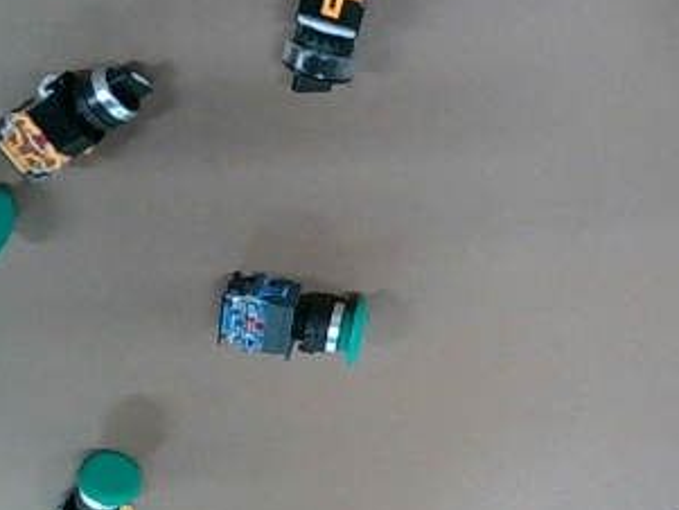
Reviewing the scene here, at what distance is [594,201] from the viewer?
467mm

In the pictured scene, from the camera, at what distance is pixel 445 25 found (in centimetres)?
42.9

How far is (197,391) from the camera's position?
1.808 ft

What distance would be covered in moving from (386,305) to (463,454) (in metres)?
0.12

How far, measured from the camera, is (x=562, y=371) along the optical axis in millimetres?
521

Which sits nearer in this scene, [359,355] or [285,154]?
[285,154]

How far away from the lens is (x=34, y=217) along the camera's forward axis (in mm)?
504

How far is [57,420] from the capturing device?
0.57m

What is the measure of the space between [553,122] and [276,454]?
0.904 feet

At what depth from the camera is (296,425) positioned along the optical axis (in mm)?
558

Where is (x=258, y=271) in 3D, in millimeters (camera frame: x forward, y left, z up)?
(507, 44, -9)

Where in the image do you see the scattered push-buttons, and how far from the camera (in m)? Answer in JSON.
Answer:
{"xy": [296, 321], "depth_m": 0.495}

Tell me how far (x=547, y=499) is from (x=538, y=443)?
48 millimetres

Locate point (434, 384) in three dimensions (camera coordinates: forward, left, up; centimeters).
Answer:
(53.4, -5.9, -7.9)

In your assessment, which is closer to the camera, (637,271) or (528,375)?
(637,271)

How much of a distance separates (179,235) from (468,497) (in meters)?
0.25

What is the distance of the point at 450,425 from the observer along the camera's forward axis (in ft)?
1.80

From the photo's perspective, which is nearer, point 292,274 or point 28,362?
point 292,274
